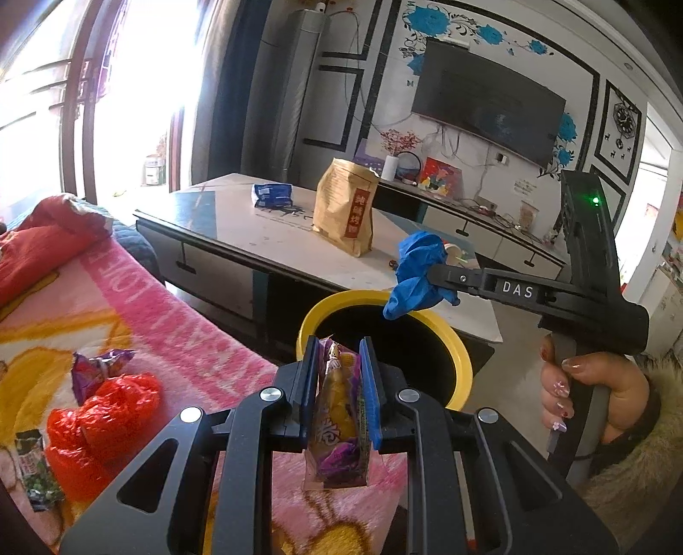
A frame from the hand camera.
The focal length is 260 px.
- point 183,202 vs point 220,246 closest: point 220,246
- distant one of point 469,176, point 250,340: point 469,176
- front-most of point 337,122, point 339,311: point 339,311
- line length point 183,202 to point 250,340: 604 mm
